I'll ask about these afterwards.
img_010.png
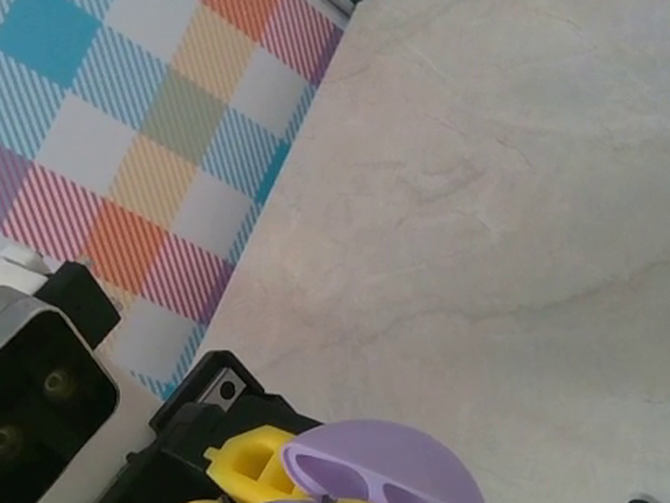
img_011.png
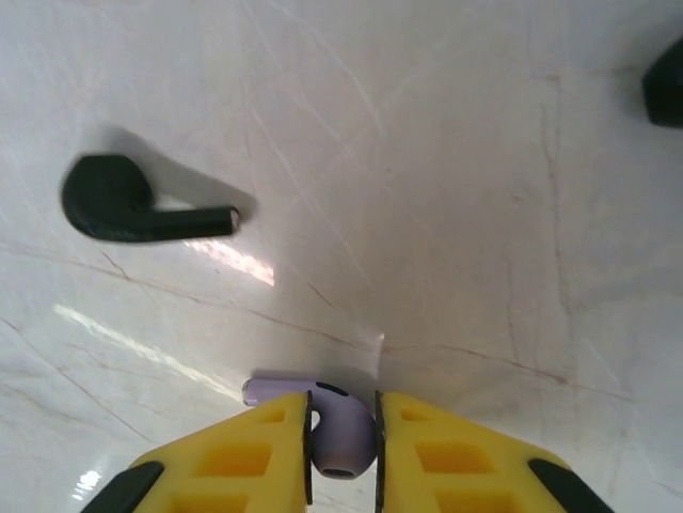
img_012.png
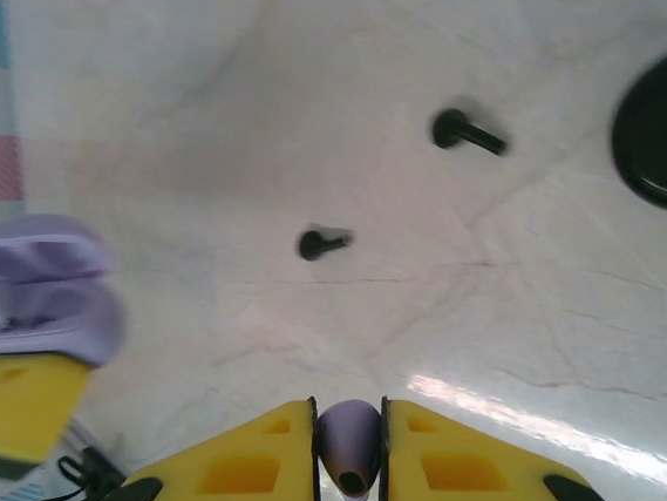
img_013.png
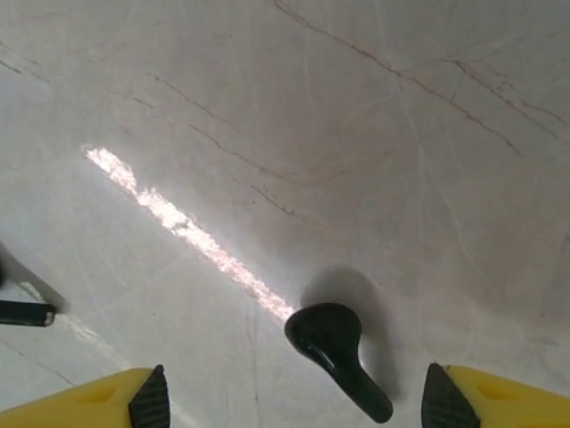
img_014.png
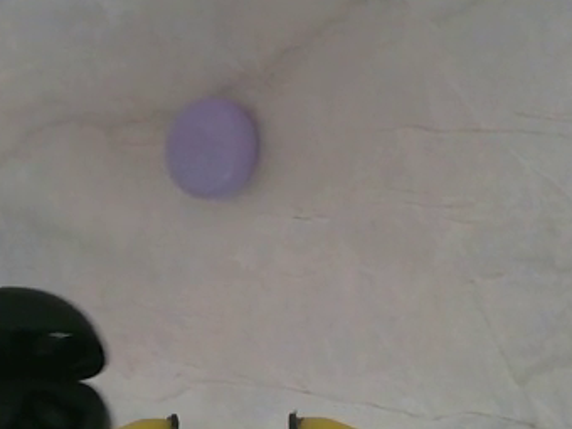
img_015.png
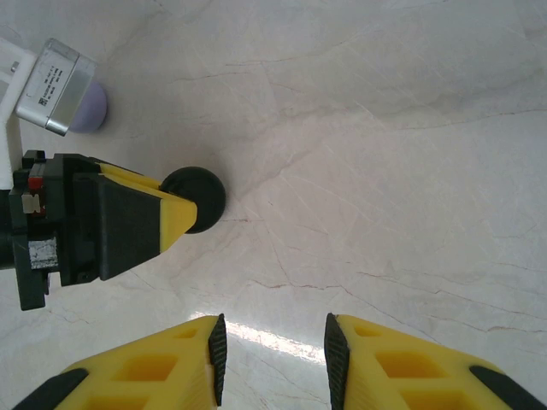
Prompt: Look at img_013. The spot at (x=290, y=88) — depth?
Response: About 4 inches.

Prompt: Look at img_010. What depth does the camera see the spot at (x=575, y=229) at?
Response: About 17 inches.

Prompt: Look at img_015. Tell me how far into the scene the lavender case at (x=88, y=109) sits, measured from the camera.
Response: About 11 inches.

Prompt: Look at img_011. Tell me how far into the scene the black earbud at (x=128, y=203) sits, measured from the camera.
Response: About 3 inches.

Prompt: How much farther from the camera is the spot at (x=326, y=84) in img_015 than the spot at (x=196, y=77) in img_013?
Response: 5 inches.

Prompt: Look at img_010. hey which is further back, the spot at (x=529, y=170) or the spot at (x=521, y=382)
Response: The spot at (x=529, y=170).

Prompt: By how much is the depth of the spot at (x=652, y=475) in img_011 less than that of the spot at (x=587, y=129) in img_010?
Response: 15 inches.

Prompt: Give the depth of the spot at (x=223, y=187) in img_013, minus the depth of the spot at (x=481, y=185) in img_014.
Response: -6 inches.

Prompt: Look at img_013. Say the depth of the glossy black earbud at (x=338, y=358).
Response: About 4 inches.

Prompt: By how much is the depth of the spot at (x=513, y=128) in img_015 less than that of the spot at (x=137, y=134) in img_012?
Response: 7 inches.

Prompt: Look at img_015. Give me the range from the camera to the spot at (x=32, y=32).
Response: About 13 inches.

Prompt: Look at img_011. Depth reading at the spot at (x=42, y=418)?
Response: About 5 inches.

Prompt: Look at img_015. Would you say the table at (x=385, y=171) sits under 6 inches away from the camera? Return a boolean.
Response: False

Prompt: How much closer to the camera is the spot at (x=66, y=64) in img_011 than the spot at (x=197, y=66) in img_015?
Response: 7 inches.

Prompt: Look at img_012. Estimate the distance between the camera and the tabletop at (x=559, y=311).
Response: About 7 inches.

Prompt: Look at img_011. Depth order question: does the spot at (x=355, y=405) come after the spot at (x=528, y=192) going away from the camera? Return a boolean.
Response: True

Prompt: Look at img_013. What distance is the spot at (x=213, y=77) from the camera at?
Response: About 4 inches.

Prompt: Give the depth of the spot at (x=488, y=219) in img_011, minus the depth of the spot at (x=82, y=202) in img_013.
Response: -2 inches.

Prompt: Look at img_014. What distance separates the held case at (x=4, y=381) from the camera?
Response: About 6 inches.

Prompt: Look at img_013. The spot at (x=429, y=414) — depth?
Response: About 4 inches.

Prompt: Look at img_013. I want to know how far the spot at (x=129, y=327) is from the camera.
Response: About 5 inches.

